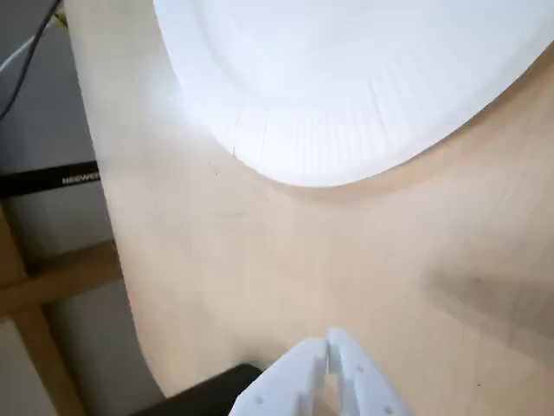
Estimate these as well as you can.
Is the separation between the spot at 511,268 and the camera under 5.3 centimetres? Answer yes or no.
no
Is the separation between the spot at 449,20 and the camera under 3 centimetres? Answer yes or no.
no
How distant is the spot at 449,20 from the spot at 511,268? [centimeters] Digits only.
5.8
